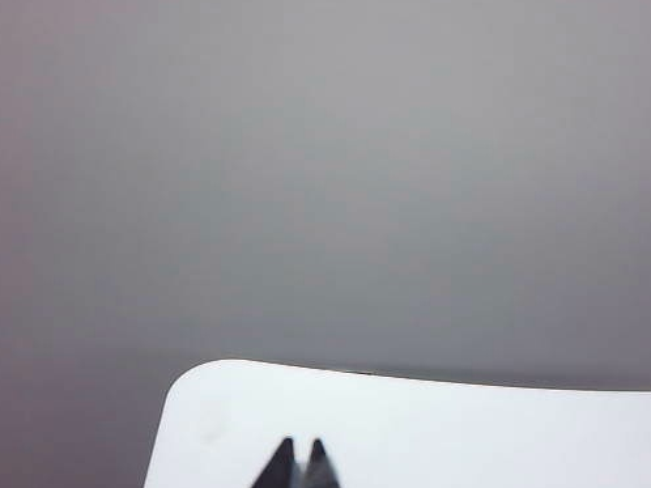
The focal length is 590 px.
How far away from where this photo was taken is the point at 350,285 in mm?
864

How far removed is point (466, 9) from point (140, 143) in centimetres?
42.8

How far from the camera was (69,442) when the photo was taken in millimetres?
1001

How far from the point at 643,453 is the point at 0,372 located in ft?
2.870

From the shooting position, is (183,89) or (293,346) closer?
(183,89)

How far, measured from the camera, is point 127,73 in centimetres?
71.0

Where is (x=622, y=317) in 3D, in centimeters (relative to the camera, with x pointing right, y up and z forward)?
(46.0, -11.4, 90.4)

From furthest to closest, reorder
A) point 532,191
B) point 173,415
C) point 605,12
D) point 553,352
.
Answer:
point 553,352
point 532,191
point 605,12
point 173,415

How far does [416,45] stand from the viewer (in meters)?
0.700

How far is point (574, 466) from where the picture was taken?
1.469 ft

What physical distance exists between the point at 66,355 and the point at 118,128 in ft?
1.234

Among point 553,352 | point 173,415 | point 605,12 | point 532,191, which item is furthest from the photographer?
point 553,352

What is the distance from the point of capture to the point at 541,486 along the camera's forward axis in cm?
42.8

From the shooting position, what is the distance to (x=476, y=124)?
75.2 cm

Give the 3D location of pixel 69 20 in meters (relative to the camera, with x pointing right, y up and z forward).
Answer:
(-0.288, 0.253, 0.681)

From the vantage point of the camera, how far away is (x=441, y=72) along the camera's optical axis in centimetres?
71.7

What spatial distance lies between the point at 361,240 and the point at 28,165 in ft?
1.434

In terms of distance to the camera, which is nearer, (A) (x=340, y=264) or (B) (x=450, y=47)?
(B) (x=450, y=47)

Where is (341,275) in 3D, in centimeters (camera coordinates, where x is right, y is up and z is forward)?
(2.4, -4.5, 85.5)

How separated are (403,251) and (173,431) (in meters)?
0.474

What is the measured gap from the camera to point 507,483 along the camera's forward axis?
42.6 cm

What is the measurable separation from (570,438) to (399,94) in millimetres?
440

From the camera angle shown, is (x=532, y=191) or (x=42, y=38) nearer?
(x=42, y=38)
